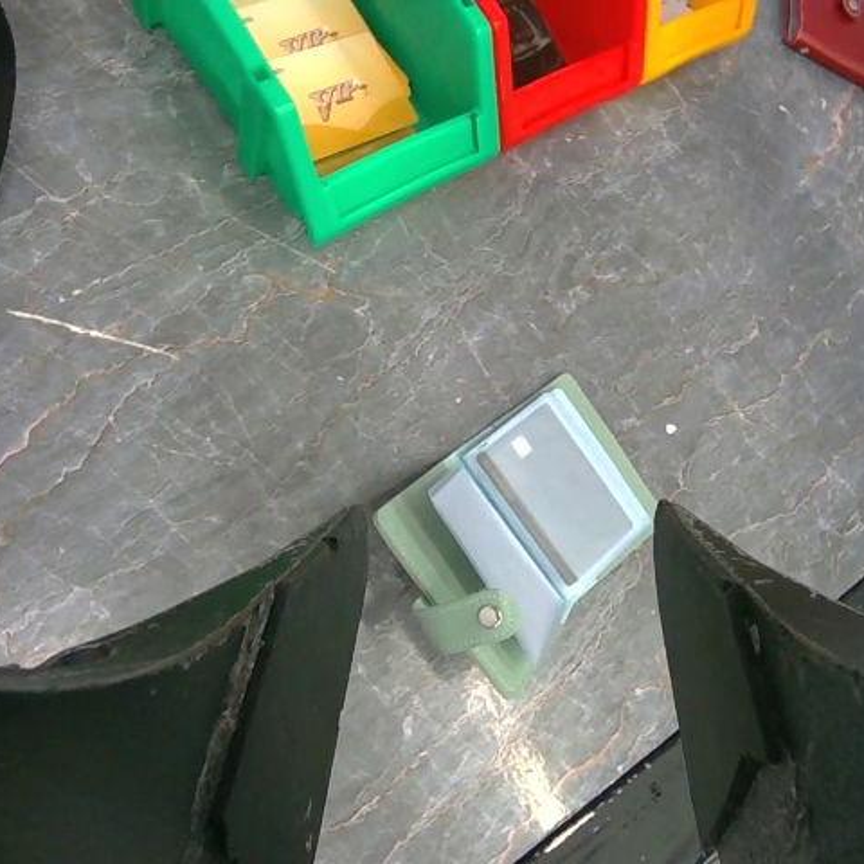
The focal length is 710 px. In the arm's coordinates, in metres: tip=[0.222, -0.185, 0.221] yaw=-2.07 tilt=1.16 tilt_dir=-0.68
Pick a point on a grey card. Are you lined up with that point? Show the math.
Grey card: pixel (555, 477)
Where the gripper would land, going straight down: (343, 580)
Gap right in the picture ≈ 0.107 m
Gap up in the picture ≈ 0.056 m
Picture right, in the arm's axes = (cos(yaw), sin(yaw)) = (cos(-2.07), sin(-2.07)) = (-0.479, -0.878)
Picture up, in the arm's axes = (-sin(yaw), cos(yaw)) = (0.878, -0.479)
Move = gap right × picture right + gap up × picture up = 0.107 × (-0.479, -0.878) + 0.056 × (0.878, -0.479) = (-0.002, -0.121) m
Goal = tip + move = (0.222, -0.185) + (-0.002, -0.121) = (0.220, -0.306) m
Length of the move = √((-0.002)² + (-0.121)²) = 0.121 m
Lined up (within 0.02 m)? 0.121 ≥ 0.02, so no
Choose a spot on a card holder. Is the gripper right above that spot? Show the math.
Card holder: pixel (449, 544)
Where the gripper would land, going straight down: (343, 580)
Gap right in the picture ≈ 0.045 m
Gap up in the picture ≈ 0.017 m
Picture right, in the arm's axes = (cos(yaw), sin(yaw)) = (cos(-2.07), sin(-2.07)) = (-0.479, -0.878)
Picture up, in the arm's axes = (-sin(yaw), cos(yaw)) = (0.878, -0.479)
Move = gap right × picture right + gap up × picture up = 0.045 × (-0.479, -0.878) + 0.017 × (0.878, -0.479) = (-0.007, -0.048) m
Goal = tip + move = (0.222, -0.185) + (-0.007, -0.048) = (0.215, -0.233) m
Length of the move = √((-0.007)² + (-0.048)²) = 0.049 m
Lined up (within 0.02 m)? 0.049 ≥ 0.02, so no
